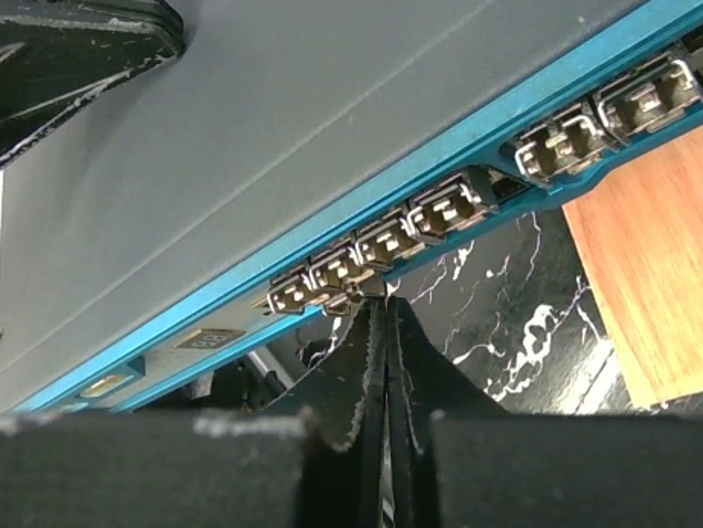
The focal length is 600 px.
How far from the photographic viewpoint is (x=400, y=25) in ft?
0.354

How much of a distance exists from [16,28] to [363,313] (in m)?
0.110

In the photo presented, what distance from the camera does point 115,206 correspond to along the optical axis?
0.594ft

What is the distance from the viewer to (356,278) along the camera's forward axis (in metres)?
0.125

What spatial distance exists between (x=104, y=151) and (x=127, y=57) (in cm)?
4.0

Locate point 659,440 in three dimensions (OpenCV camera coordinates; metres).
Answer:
(0.017, 0.010, 0.033)

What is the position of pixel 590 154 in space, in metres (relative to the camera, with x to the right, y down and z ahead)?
(0.039, -0.018, 0.094)

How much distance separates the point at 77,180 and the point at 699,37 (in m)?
0.188

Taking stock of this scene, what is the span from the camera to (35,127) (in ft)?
0.582

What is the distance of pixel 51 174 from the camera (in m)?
0.223

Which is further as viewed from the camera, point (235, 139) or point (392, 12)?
point (235, 139)

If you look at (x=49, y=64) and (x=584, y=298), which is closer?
(x=49, y=64)

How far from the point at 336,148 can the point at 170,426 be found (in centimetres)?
8.6

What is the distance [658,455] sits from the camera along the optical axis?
32mm

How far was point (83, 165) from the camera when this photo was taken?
20.4cm

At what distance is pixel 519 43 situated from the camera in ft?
0.291

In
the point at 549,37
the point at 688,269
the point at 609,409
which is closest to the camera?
the point at 549,37

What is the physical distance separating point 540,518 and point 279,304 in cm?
10.7

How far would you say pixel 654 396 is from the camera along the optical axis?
1.174 ft

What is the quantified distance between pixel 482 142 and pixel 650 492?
70 millimetres

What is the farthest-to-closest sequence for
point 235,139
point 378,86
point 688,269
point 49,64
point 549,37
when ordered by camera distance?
point 688,269
point 49,64
point 235,139
point 378,86
point 549,37

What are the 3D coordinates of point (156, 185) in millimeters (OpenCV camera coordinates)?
(-53, -21, 165)
